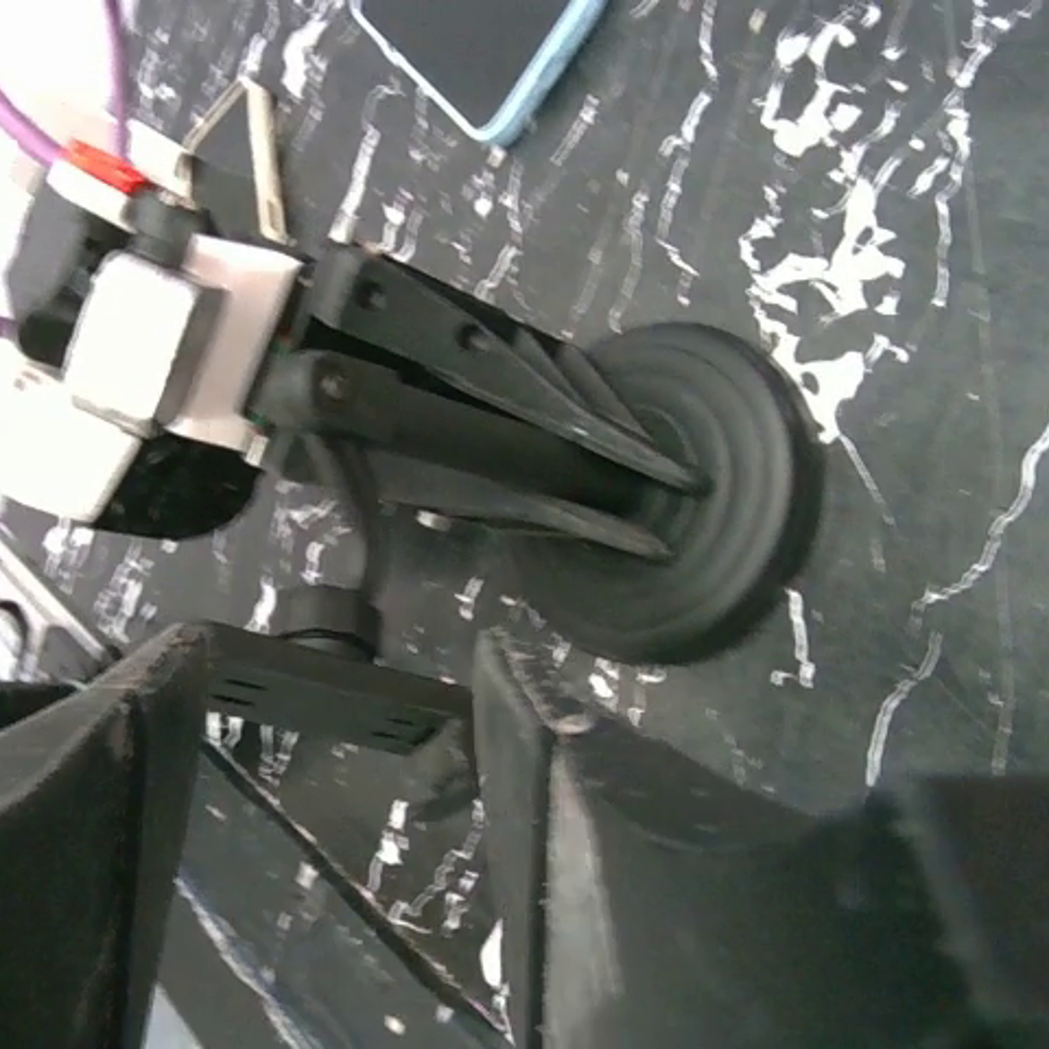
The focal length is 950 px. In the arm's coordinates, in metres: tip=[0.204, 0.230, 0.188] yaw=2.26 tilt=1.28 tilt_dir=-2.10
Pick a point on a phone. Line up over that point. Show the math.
Phone: pixel (484, 53)
Spot straight below the gripper: (832, 698)
Error right in the image ≈ -0.104 m
Error up in the image ≈ 0.272 m
Image right, in the arm's axes = (cos(yaw), sin(yaw)) = (cos(2.26), sin(2.26)) = (-0.636, 0.772)
Image up, in the arm's axes = (-sin(yaw), cos(yaw)) = (-0.772, -0.636)
Move = error right × image right + error up × image up = -0.104 × (-0.636, 0.772) + 0.272 × (-0.772, -0.636) = (-0.144, -0.253) m
New position = tip + move = (0.204, 0.230) + (-0.144, -0.253) = (0.060, -0.023) m
Distance to move = √((-0.144)² + (-0.253)²) = 0.291 m
Lined up already (within 0.02 m)? 0.291 ≥ 0.02, so no
